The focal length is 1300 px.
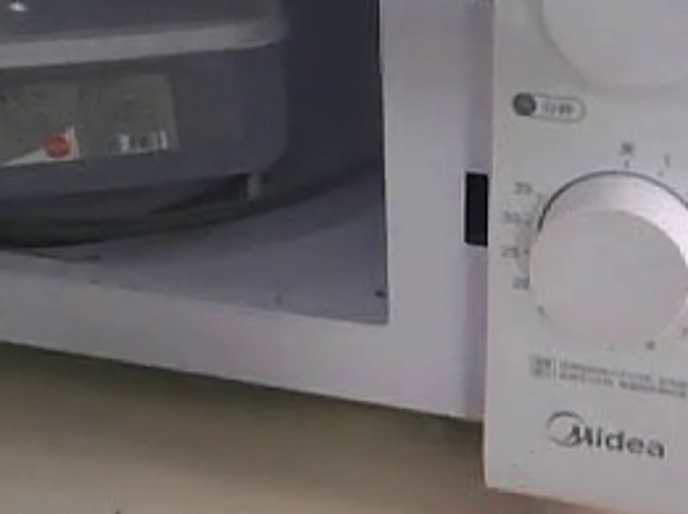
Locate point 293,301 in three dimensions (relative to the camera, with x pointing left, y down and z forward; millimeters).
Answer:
(17, 15, 450)

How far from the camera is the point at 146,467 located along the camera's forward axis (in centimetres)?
46.2

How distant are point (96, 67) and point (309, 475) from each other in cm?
16.3

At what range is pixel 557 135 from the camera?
0.337m

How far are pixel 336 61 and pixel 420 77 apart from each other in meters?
0.145

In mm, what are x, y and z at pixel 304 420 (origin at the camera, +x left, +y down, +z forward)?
(14, 60, 481)

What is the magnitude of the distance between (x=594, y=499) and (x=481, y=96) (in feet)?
0.430

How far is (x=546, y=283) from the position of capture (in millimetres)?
349

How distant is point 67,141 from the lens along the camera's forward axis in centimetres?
48.6

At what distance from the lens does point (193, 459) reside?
18.25 inches

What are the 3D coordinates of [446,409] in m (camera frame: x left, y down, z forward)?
(-0.034, 0.051, 0.428)

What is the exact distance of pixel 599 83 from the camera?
1.068ft

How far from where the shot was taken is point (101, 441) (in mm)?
477

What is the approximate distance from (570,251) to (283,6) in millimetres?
198

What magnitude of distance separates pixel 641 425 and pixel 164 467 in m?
0.174

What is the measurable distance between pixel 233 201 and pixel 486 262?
0.498 feet

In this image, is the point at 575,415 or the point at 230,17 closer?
the point at 575,415

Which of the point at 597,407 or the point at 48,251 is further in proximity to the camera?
the point at 48,251

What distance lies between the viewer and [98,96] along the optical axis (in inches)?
18.86

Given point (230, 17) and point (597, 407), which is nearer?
point (597, 407)

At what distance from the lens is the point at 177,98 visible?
0.485 m
